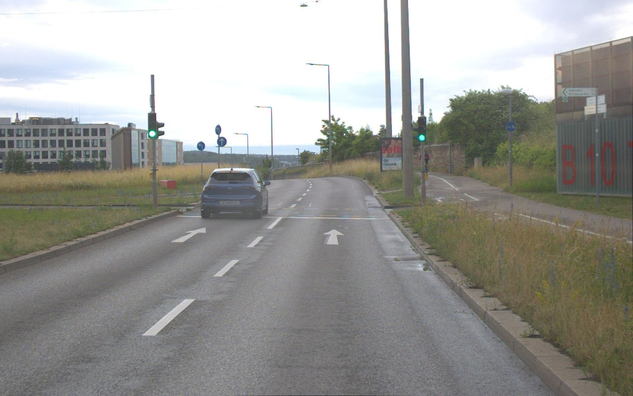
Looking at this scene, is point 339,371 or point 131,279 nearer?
point 339,371

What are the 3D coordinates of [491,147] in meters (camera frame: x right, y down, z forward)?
(10.67, -2.79, 68.24)

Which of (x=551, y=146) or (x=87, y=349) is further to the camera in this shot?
(x=551, y=146)

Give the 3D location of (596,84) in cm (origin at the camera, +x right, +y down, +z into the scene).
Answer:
(1009, -386, 4037)

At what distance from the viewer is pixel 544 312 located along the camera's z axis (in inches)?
424

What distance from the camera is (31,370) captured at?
8.51 meters

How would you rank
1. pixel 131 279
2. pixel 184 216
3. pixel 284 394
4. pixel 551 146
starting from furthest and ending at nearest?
pixel 551 146 > pixel 184 216 > pixel 131 279 > pixel 284 394

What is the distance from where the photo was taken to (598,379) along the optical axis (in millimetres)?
7691

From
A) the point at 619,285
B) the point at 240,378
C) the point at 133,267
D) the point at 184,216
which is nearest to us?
the point at 240,378

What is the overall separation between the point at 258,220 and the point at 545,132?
38.6 meters

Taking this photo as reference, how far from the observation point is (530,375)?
8.57m

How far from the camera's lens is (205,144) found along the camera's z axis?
77.1 m

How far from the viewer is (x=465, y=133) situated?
7050cm

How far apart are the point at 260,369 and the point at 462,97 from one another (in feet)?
207

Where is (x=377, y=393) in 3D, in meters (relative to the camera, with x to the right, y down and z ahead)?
(0.44, 1.36, 7.77)

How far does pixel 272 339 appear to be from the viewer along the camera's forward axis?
33.7 feet

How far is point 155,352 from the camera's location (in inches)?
371

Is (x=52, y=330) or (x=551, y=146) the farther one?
(x=551, y=146)

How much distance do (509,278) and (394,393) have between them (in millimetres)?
5843

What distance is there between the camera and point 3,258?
55.8ft

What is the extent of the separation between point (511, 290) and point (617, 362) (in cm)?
512

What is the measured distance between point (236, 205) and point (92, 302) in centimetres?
1860

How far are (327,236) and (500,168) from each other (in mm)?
32474
